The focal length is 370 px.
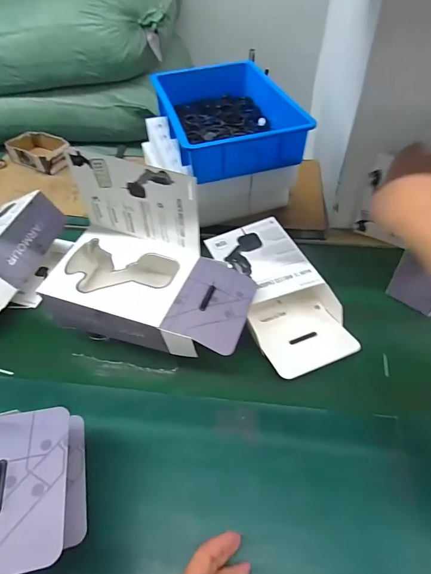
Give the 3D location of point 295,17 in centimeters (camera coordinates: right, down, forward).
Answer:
(47.3, -159.1, 217.4)

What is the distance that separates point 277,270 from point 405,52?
736 millimetres

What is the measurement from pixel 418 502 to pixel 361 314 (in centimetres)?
36.0

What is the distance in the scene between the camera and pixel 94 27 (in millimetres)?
1478

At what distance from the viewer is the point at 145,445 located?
22.45 inches

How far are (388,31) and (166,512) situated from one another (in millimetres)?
1169

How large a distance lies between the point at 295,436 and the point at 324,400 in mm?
69

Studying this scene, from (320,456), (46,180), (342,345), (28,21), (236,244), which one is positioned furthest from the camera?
(28,21)

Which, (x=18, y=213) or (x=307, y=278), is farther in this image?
(x=18, y=213)

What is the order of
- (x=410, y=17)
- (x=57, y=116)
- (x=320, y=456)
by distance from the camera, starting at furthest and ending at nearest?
(x=57, y=116)
(x=410, y=17)
(x=320, y=456)

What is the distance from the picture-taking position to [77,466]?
1.465ft

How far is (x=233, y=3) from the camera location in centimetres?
225.0

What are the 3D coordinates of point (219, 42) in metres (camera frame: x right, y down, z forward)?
(0.029, -1.613, 2.429)

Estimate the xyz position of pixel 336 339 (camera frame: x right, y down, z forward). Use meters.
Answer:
(0.204, 0.089, 0.622)

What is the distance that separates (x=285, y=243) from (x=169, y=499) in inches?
18.24

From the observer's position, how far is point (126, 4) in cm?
141.9

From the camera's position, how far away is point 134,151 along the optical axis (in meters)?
1.167

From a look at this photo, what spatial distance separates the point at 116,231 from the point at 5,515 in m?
0.403

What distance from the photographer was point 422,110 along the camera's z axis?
0.967 metres

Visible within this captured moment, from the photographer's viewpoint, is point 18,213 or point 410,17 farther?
point 410,17

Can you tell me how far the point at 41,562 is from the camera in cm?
31.9

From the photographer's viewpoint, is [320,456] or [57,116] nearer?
[320,456]

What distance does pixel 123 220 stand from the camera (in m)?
0.584
